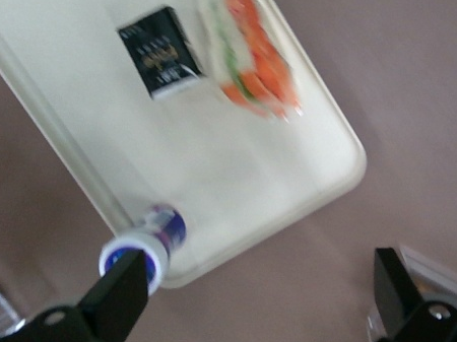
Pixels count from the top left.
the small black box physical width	5 cm
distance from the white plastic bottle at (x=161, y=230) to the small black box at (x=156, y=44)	17 cm
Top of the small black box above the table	3 cm
